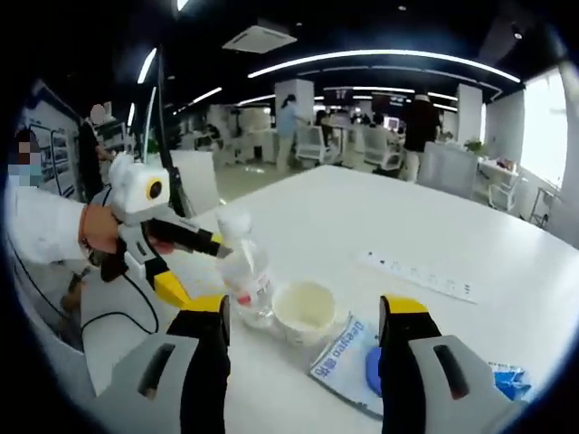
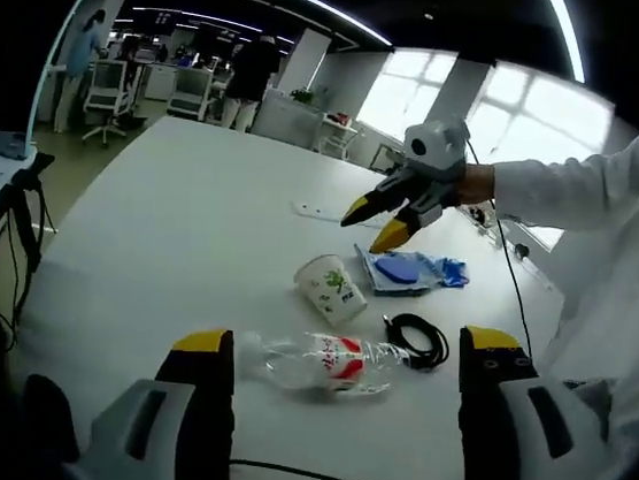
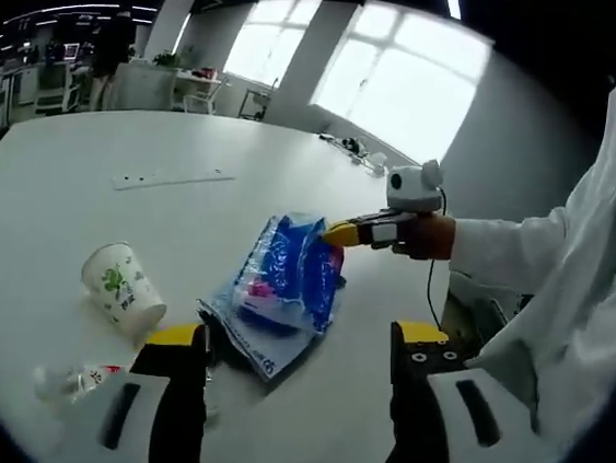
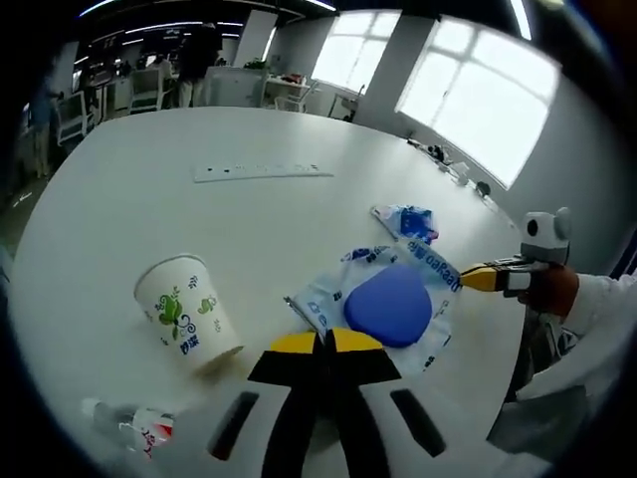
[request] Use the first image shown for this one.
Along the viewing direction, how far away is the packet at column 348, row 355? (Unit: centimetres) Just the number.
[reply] 18.2
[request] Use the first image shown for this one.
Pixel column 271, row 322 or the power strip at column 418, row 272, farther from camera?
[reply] power strip at column 418, row 272
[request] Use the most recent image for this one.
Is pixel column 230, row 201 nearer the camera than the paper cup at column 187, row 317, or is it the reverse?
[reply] paper cup at column 187, row 317
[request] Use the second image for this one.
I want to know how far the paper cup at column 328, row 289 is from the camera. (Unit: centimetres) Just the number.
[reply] 28.7
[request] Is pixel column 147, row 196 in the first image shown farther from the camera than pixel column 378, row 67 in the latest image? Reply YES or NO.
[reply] NO
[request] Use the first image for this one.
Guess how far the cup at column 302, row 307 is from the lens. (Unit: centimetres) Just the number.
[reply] 21.2
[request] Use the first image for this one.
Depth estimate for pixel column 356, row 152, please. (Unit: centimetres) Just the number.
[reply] 326.2
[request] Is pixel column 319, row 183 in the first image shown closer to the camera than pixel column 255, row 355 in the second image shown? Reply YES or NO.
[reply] NO
